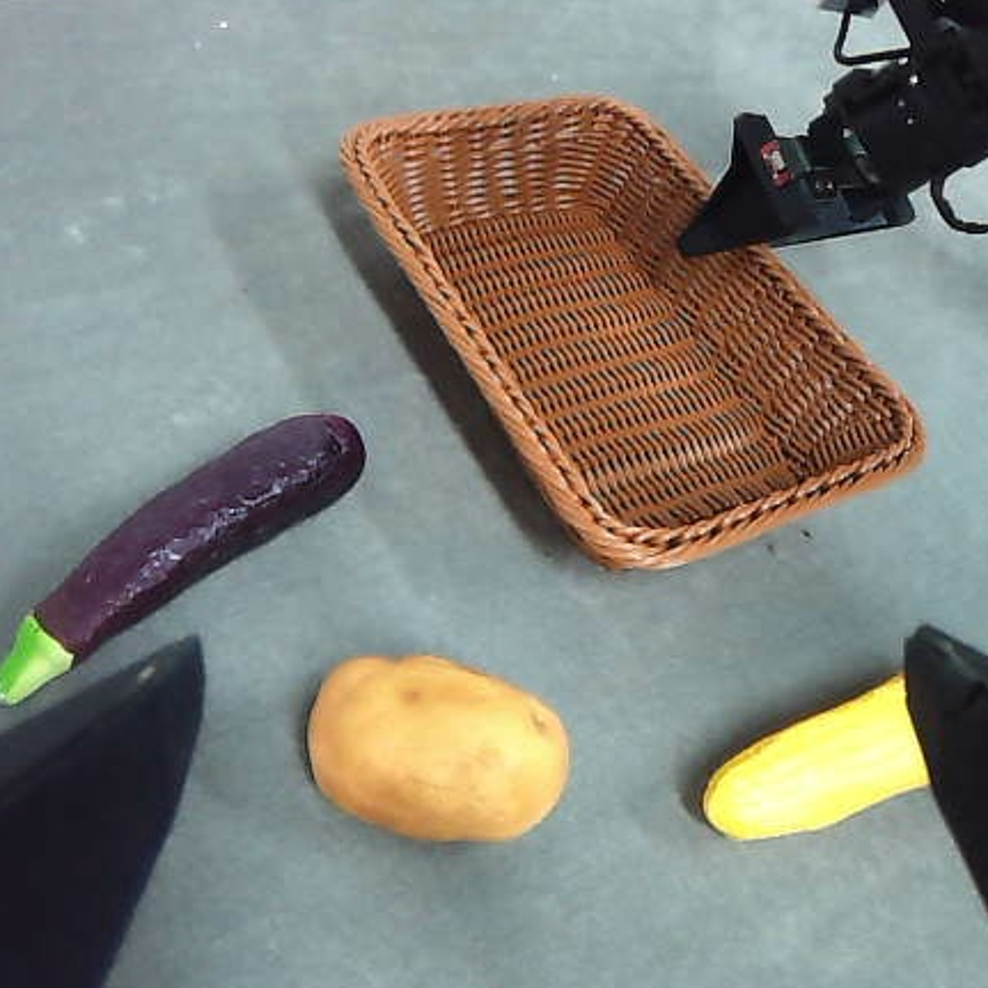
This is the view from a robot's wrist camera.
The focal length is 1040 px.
* **the yellow corn cob located at (817, 764) left or right of hand:** right
* **TCP lateral offset to the brown potato located at (438, 750):** left by 4 centimeters
* **L/R offset from the jaws to the empty wicker basket located at (734, 532):** right by 7 centimeters
* **the brown potato located at (438, 750) forward distance from tips along the gripper's axis:** 18 centimeters
* **left/right shift for the purple eggplant located at (200, 526):** left by 14 centimeters
